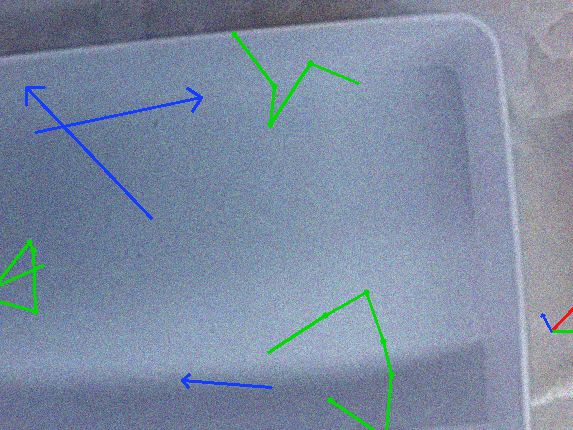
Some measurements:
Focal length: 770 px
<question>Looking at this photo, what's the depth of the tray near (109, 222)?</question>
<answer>I'd estimate 8.2 inches.</answer>
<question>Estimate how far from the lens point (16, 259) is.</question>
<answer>Roughly 8.2 inches from the viewpoint.</answer>
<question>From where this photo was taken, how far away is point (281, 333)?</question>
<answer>Roughly 8.0 inches from the viewpoint.</answer>
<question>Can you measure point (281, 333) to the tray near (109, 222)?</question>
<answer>Somewhere around 2.2 inches.</answer>
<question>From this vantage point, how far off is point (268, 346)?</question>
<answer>Estimated at 8.0 inches.</answer>
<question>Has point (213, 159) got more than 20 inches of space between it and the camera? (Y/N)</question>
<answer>N</answer>
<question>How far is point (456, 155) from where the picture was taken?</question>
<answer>Estimated at 8.0 inches.</answer>
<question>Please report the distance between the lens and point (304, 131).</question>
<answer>That's 8.1 inches.</answer>
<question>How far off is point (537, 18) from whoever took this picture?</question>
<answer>It's about 8.1 inches away.</answer>
